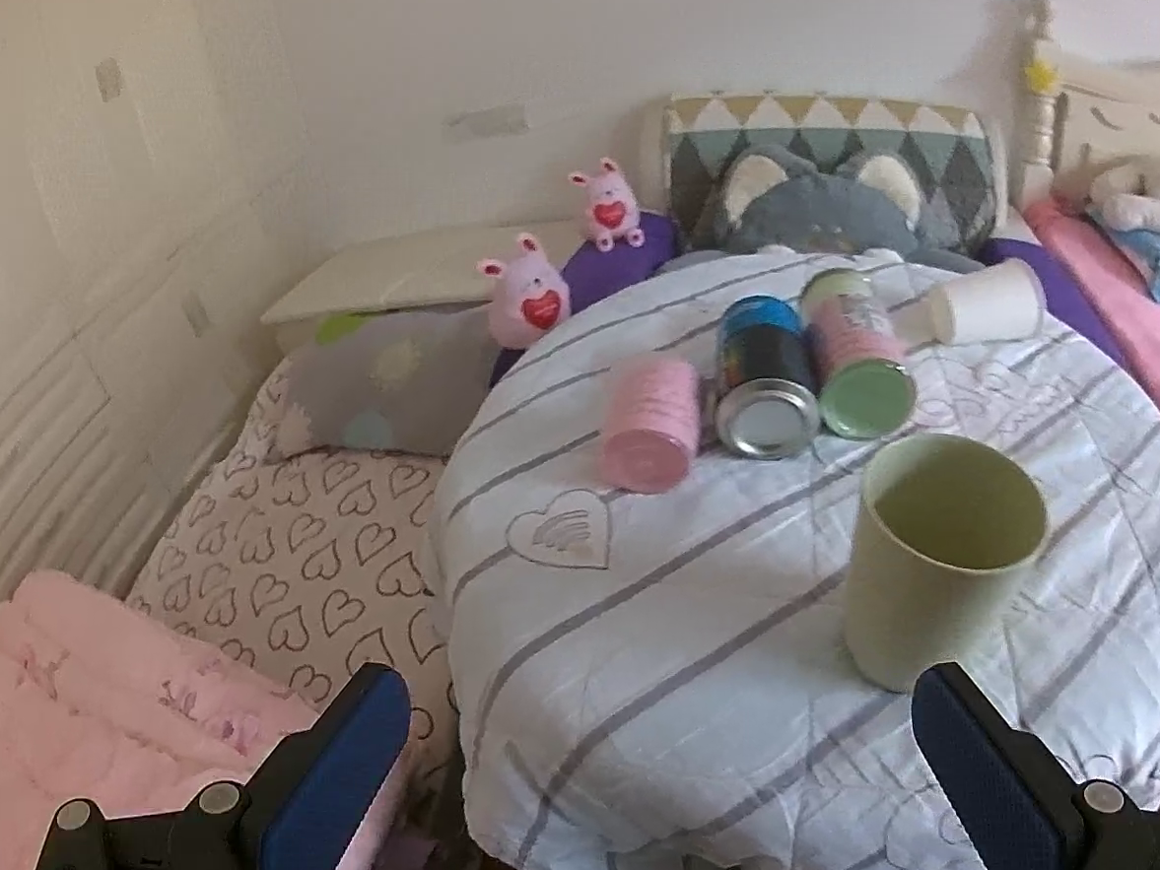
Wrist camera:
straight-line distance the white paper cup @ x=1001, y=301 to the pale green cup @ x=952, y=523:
27.3 centimeters
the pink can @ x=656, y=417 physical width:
5.5 centimeters
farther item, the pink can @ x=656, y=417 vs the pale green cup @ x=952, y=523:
The pink can
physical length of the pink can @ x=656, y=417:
8.6 centimeters
